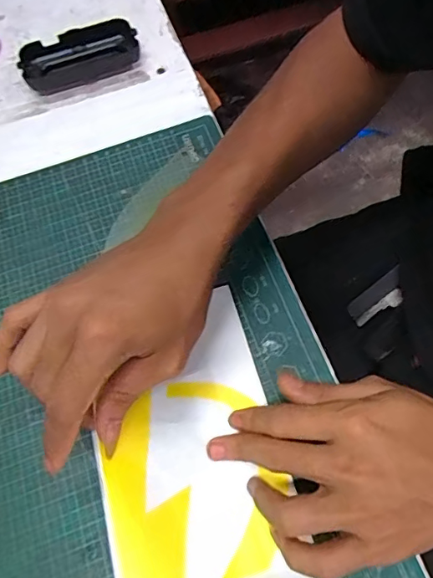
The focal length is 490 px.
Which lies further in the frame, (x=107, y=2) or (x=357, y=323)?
(x=107, y=2)

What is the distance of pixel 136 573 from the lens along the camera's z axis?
27.1 centimetres

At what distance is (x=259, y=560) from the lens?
299mm

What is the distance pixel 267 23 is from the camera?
1.076 m

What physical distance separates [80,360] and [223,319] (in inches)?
5.29

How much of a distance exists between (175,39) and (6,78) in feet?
0.582

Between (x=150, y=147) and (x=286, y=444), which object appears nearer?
(x=286, y=444)

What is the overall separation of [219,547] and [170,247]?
0.595ft

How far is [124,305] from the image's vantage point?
0.817 ft

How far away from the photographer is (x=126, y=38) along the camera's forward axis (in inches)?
18.44

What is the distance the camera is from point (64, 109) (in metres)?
0.467

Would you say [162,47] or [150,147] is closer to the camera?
[150,147]

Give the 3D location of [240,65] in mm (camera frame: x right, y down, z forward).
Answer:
(70, -654, 1366)

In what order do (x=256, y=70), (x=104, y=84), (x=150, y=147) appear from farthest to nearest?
(x=256, y=70) → (x=104, y=84) → (x=150, y=147)

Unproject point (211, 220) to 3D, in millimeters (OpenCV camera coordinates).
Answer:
(-3, -41, 281)

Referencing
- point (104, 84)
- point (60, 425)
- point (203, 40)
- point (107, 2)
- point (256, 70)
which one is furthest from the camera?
point (256, 70)

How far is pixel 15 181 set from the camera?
0.430 metres

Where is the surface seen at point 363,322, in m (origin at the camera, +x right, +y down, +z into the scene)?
(0.137, 0.030, 0.453)

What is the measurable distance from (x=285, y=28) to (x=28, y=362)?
43.07 inches

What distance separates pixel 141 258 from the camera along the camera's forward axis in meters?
0.267

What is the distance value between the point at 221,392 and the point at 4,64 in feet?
1.349

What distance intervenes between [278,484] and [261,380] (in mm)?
65

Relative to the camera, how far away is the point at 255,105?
1.059 feet
